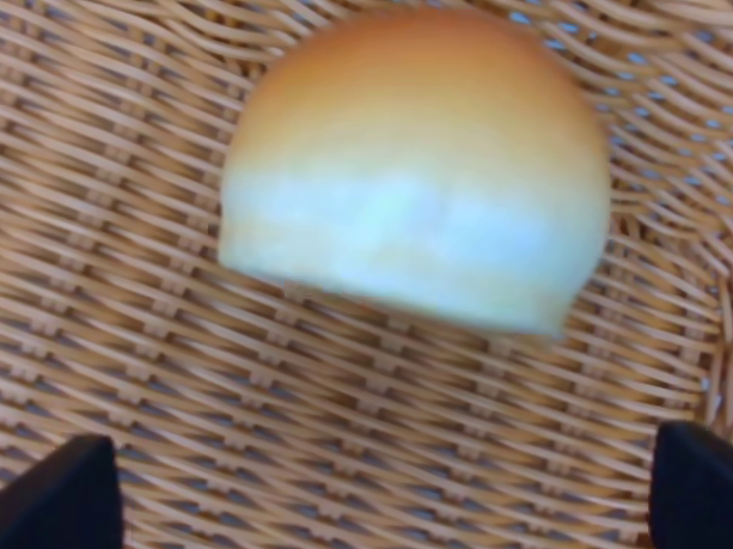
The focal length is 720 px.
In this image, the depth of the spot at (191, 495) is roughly 160 mm.
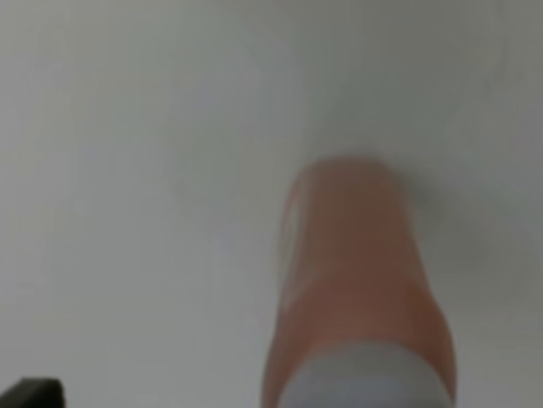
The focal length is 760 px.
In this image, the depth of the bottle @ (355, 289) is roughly 123 mm.
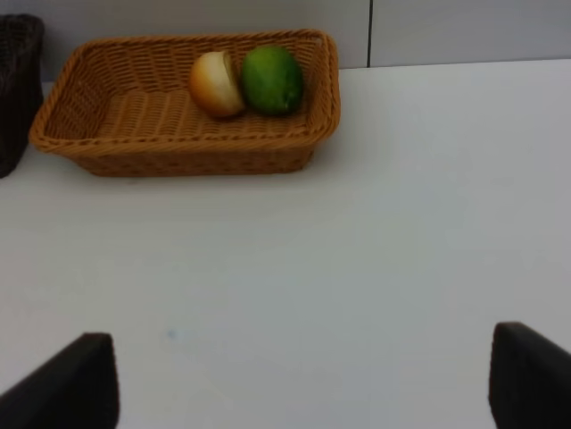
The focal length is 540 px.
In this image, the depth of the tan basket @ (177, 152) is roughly 463 mm.
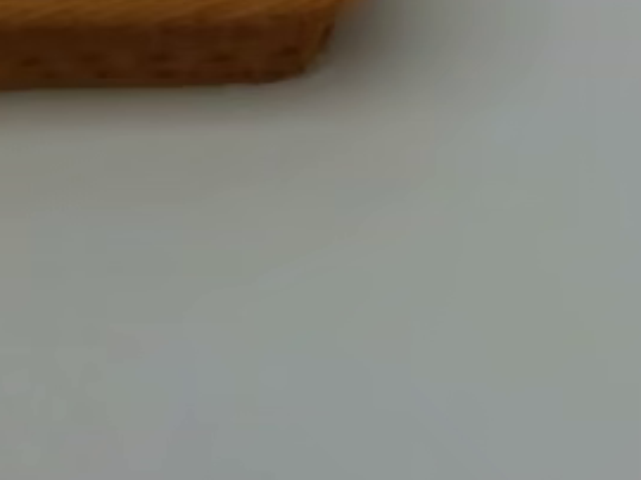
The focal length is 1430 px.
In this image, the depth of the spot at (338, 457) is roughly 406 mm.
